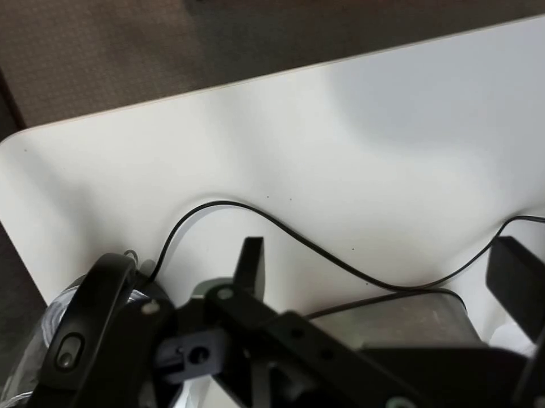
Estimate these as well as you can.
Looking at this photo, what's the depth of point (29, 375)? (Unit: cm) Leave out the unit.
41

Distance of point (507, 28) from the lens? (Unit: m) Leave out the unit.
0.45

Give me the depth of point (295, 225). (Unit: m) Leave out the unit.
0.54

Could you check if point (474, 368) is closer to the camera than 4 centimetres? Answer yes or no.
no

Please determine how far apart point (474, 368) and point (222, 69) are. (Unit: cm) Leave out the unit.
121

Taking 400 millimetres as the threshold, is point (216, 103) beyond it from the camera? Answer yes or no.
yes

